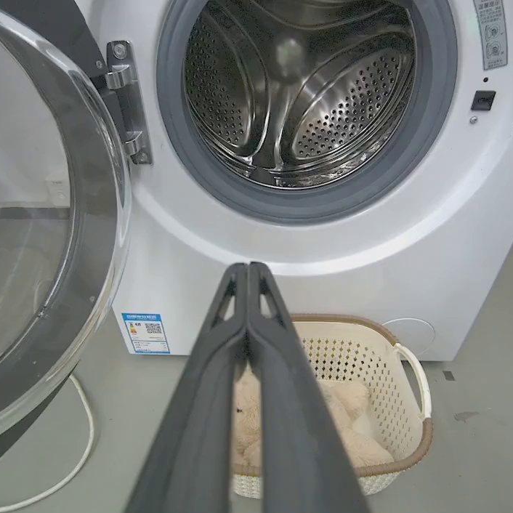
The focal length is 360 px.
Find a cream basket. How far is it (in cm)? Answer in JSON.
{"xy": [352, 347], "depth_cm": 59.0}
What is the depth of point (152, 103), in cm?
41.7
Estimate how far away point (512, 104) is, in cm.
38.9
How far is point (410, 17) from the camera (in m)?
0.36
